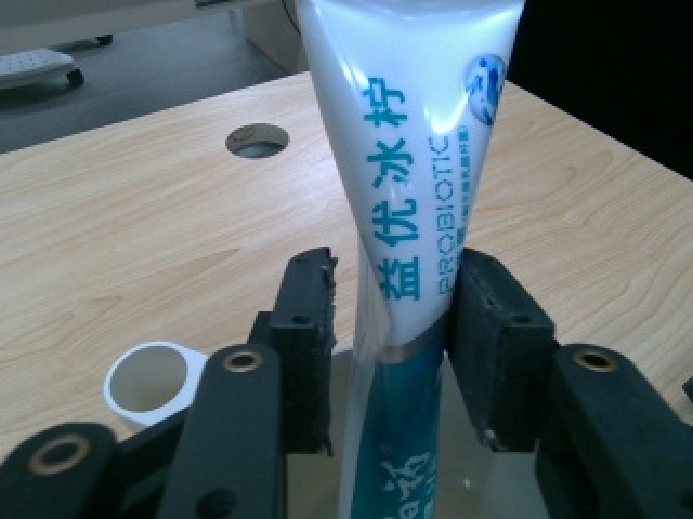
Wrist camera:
The range offset of the desk at pixel <44, 249> beyond the white cup at pixel <152, 379> is 6.1 inches.
Of the pair the point at <382, 496> and the point at <29, 221>, the one farther out is the point at <29, 221>.
The camera is separated from the point at <102, 72> by 65.9 inches.
The segment joining the point at <382, 496> and the point at <663, 269> has a length of 10.5 inches.
In this image, the depth of the point at <663, 269> is roughly 11.2 inches.
The straight-line distance between the point at <167, 277> and the desk at pixel <44, 249> is 3.3 inches.
Taking depth into account, the white cup at pixel <152, 379> and the point at <516, 238> are 9.4 inches apart.
